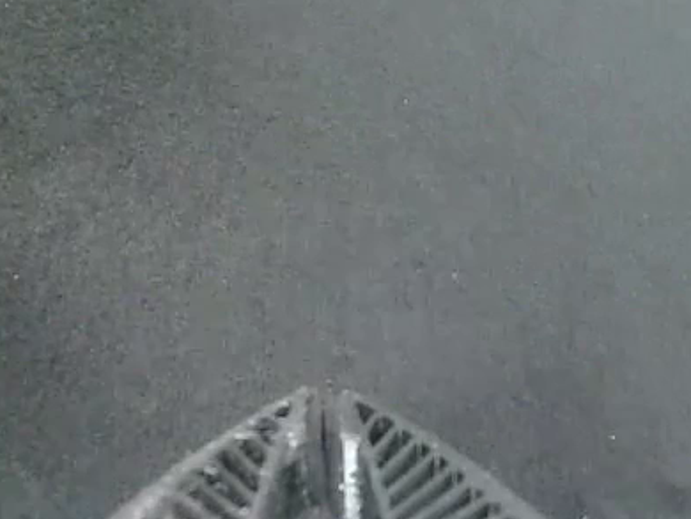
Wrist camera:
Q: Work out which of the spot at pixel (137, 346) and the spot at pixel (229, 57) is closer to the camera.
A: The spot at pixel (137, 346).
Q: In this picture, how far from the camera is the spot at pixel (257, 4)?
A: Roughly 11.7 in.
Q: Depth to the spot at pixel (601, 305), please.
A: Roughly 11.4 in.
